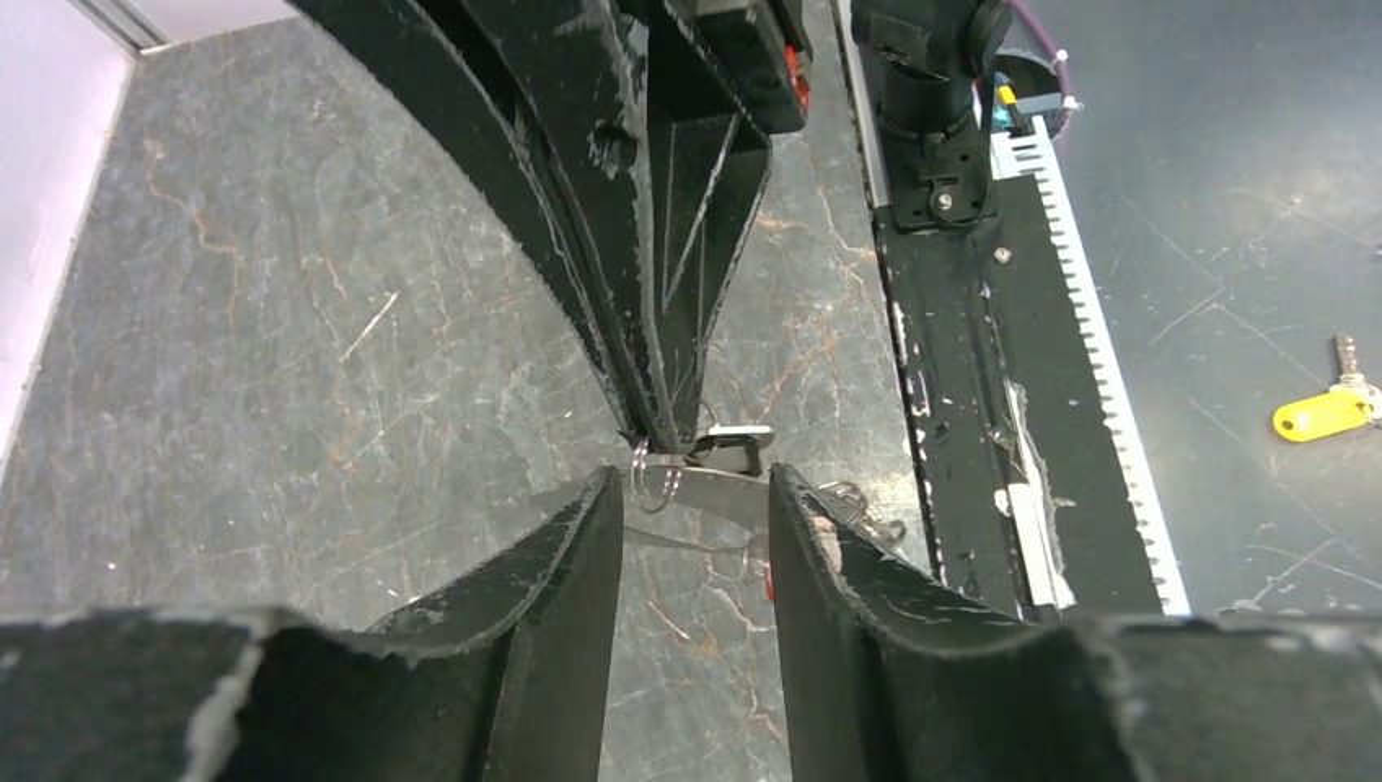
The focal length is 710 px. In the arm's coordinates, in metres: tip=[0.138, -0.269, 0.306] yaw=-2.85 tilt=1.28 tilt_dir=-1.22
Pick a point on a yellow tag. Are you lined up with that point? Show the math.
Yellow tag: at (1337, 411)
Where the gripper would land if it went straight down: (806, 610)
Error right in the picture: about 0.306 m
Error up in the picture: about 0.098 m
Picture right, in the arm's axes = (cos(yaw), sin(yaw)) = (cos(-2.85), sin(-2.85)) = (-0.958, -0.287)
Picture up, in the arm's axes = (-sin(yaw), cos(yaw)) = (0.287, -0.958)
Move = error right * picture right + error up * picture up = 0.306 * (-0.958, -0.287) + 0.098 * (0.287, -0.958) = (-0.265, -0.182) m
New position = tip + move = (0.138, -0.269) + (-0.265, -0.182) = (-0.127, -0.451) m
Distance to move = sqrt((-0.265)^2 + (-0.182)^2) = 0.321 m
Lined up (within 0.02 m)? 0.321 >= 0.02, so no
